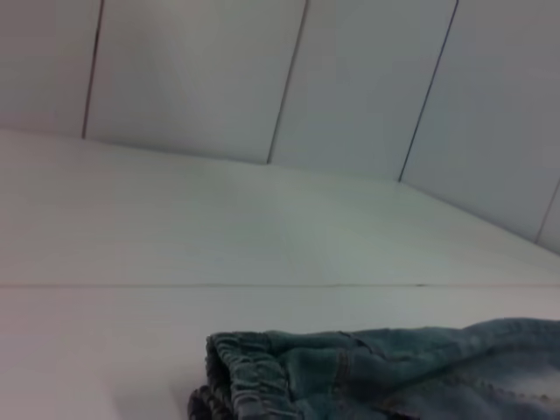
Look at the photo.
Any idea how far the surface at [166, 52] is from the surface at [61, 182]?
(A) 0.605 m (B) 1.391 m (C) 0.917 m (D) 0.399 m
D
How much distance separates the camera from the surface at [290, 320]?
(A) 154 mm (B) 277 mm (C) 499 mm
C
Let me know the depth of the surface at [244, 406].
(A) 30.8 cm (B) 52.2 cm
A
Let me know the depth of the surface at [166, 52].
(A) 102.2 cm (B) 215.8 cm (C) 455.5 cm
A
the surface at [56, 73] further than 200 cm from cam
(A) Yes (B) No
B
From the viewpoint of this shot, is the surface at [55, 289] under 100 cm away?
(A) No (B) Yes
B
